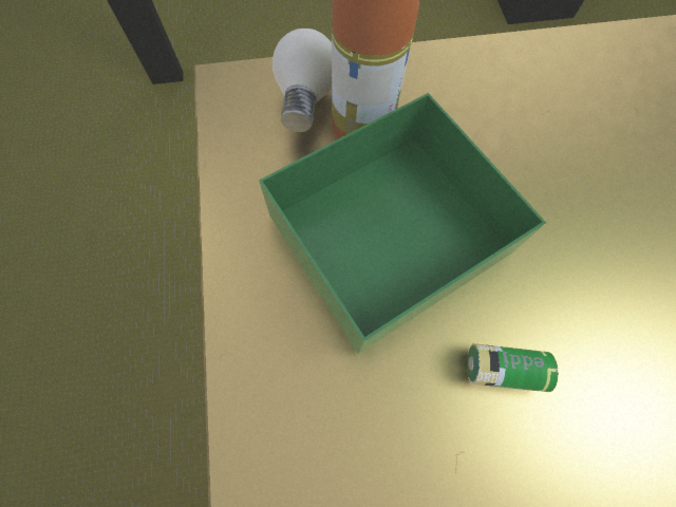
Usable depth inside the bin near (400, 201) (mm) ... 51 mm
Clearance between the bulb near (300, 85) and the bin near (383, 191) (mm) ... 40 mm
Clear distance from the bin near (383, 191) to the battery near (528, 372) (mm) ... 37 mm
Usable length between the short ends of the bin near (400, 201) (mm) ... 139 mm
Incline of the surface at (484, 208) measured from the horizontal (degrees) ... 90 degrees
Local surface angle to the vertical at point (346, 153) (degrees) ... 0 degrees
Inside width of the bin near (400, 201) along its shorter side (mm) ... 123 mm
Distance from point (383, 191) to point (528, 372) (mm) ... 167 mm
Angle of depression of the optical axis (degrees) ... 68 degrees
